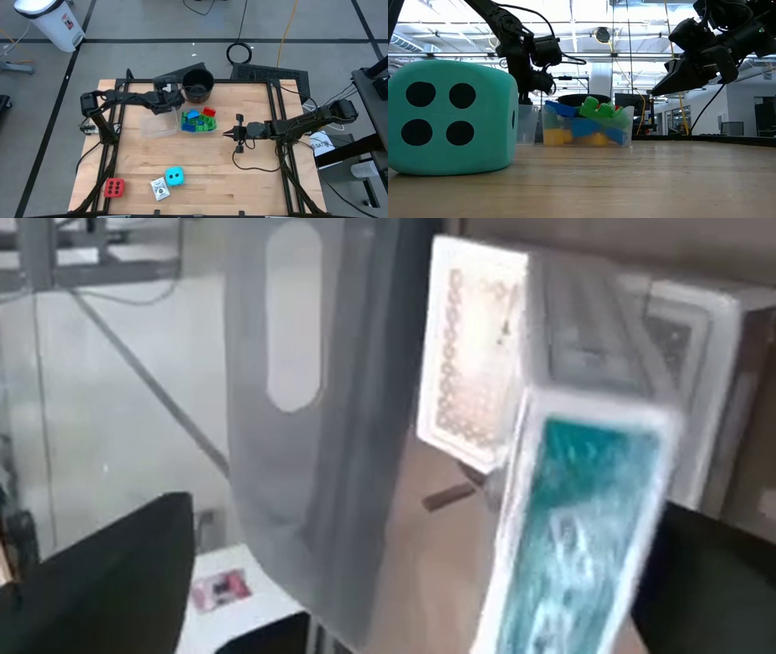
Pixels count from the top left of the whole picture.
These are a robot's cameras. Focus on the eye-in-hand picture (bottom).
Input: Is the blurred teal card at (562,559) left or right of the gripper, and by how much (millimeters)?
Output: 17 millimeters to the right
